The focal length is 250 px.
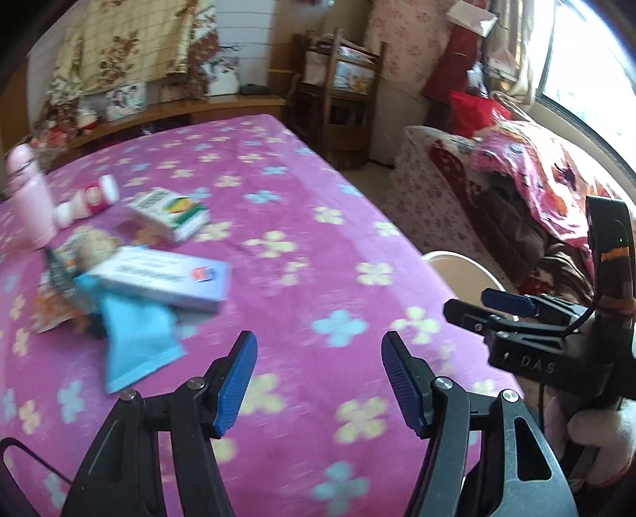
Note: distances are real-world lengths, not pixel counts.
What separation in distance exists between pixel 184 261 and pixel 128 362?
0.101 m

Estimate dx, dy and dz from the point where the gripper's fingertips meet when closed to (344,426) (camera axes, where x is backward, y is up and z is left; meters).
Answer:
(-0.021, -0.076, -0.020)

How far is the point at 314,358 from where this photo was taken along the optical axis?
18.5 cm

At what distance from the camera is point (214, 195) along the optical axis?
311 millimetres

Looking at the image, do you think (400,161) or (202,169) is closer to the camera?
(202,169)

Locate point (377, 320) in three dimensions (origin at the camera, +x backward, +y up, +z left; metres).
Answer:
(-0.220, -0.044, -0.056)

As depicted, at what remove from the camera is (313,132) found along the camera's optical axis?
1.285m

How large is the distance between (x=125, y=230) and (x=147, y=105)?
4.813ft

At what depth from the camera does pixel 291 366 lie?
0.178 m

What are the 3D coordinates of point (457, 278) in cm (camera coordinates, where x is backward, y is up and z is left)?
(-48.0, -1.2, -31.1)

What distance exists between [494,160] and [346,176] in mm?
998

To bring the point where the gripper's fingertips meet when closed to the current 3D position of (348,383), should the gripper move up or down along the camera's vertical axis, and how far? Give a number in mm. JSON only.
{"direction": "down", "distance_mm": 51}

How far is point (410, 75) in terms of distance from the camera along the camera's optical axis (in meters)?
1.121

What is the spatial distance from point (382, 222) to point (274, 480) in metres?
0.322

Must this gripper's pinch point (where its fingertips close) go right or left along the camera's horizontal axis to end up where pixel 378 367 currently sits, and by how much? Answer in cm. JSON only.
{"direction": "right", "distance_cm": 5.1}

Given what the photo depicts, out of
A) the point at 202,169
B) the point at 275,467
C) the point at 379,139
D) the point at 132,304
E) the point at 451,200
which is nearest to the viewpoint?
the point at 275,467

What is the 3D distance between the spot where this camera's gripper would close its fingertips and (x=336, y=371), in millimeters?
67

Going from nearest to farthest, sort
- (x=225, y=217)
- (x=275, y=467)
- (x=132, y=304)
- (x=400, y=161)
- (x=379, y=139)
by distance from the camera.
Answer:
(x=275, y=467) → (x=132, y=304) → (x=225, y=217) → (x=400, y=161) → (x=379, y=139)

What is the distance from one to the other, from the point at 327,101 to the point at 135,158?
1108mm

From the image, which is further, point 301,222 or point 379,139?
point 379,139

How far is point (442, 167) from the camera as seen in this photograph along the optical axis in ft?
2.209

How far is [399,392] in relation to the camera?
0.085m

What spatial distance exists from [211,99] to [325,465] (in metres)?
1.603

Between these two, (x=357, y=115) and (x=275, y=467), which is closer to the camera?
(x=275, y=467)

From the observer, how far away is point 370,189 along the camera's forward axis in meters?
1.338

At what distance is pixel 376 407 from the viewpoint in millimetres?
164

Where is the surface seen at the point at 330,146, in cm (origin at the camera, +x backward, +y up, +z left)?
(-129.9, 74.1, -7.6)
